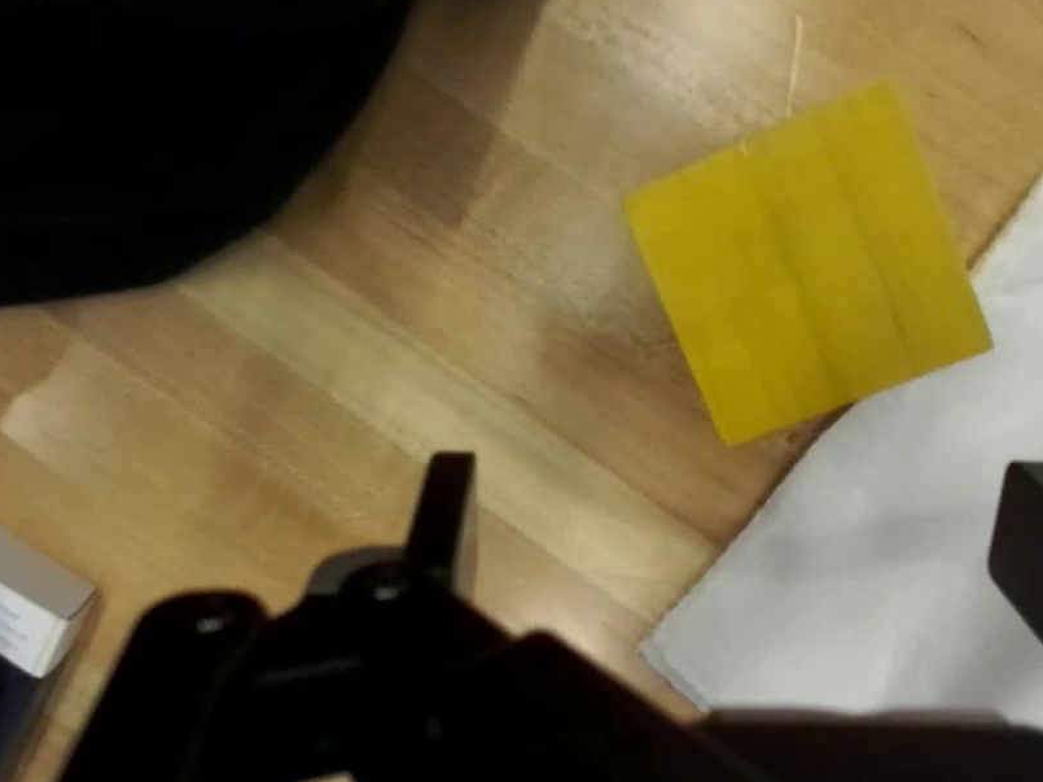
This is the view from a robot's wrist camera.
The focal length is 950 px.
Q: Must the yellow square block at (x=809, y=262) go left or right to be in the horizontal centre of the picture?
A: Left.
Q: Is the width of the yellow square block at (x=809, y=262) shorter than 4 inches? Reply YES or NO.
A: YES.
